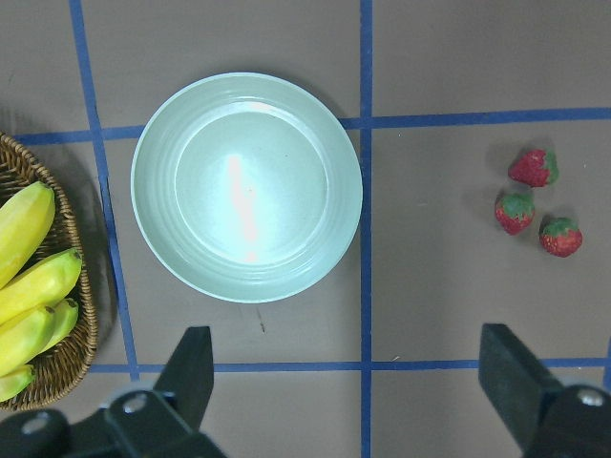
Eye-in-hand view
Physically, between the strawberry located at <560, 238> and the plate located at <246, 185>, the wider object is the plate.
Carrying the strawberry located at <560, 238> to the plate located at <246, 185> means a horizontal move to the left in the frame.
